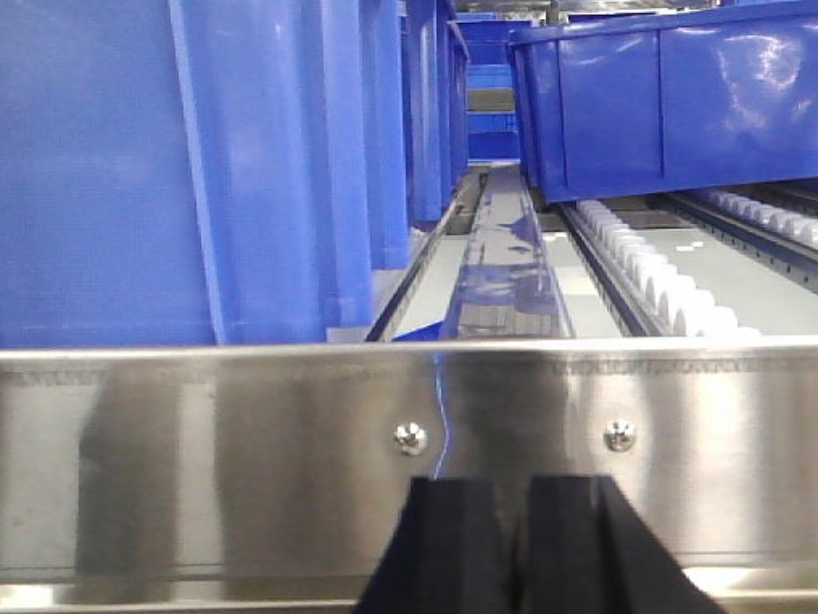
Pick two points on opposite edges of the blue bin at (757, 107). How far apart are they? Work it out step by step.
Physical size ≈ 16.9 cm
Endpoints: (748, 7), (764, 179)
Size in the image = √((764 - 748)² + (179 - 7)²) = 173 px
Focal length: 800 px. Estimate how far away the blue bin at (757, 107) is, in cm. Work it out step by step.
Distance from the camera = focal length · physical size / size in the image = 800 · 16.9 / 173 = 78.2 cm
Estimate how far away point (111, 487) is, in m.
0.22
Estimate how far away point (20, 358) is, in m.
0.21
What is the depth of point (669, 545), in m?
0.22
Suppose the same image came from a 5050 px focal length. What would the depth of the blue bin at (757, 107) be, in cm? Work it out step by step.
Distance from the camera = focal length · physical size / size in the image = 5050 · 16.9 / 173 = 493.3 cm
